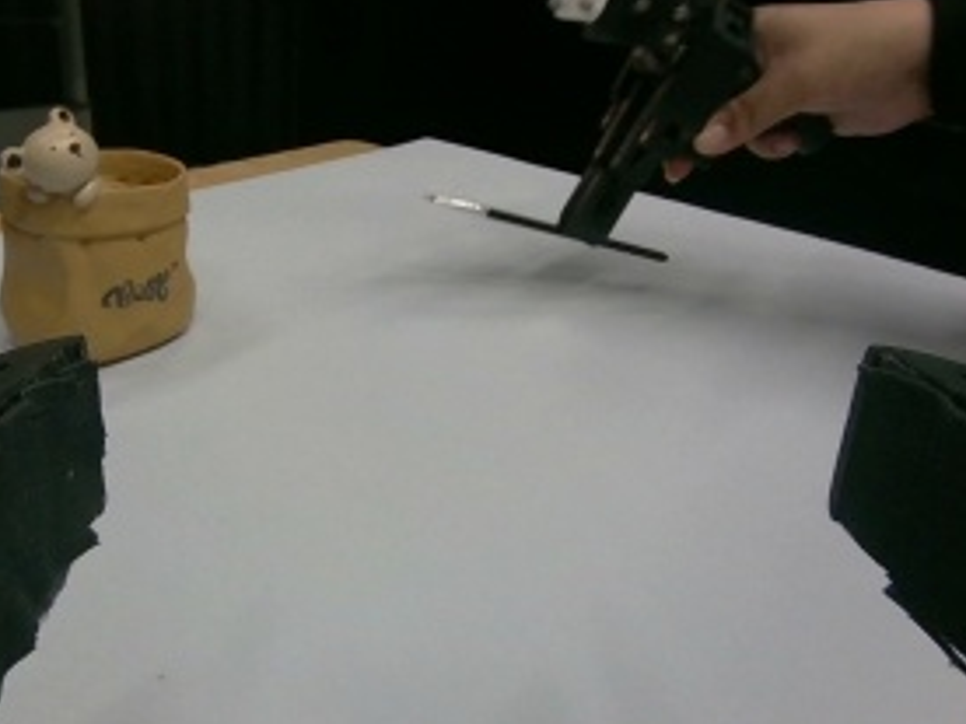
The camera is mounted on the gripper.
0.05 m: is the pot near (96, 250) wider than that?
=> yes
Find the distance between the pot near (96, 250) and the camera.
=> That's 0.307 m.
